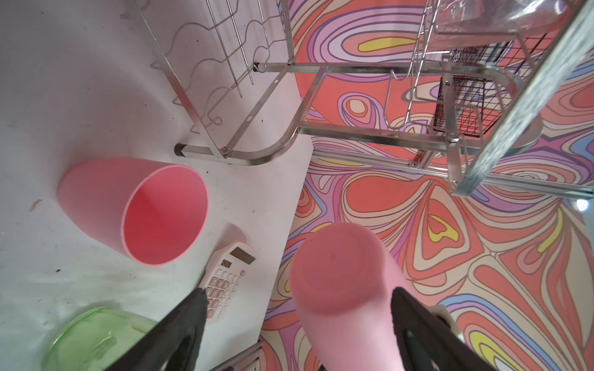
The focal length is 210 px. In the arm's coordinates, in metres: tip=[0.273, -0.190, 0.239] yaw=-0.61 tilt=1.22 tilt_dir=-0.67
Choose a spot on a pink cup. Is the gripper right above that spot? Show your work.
Pink cup: at (120, 192)
Where the gripper would land: (19, 198)
Offset right in the picture ≈ 0.020 m
Offset up in the picture ≈ 0.013 m
Picture right, in the arm's axes = (cos(yaw), sin(yaw)) = (cos(-0.61), sin(-0.61)) = (0.820, -0.573)
Picture up, in the arm's axes = (-sin(yaw), cos(yaw)) = (0.573, 0.820)
Move = offset right × picture right + offset up × picture up = 0.020 × (0.820, -0.573) + 0.013 × (0.573, 0.820) = (0.024, -0.001) m
New position = tip + move = (0.273, -0.190) + (0.024, -0.001) = (0.297, -0.191) m
Distance to move = √(0.024² + (-0.001)²) = 0.024 m
Lined up (within 0.02 m)? 0.024 ≥ 0.02, so no
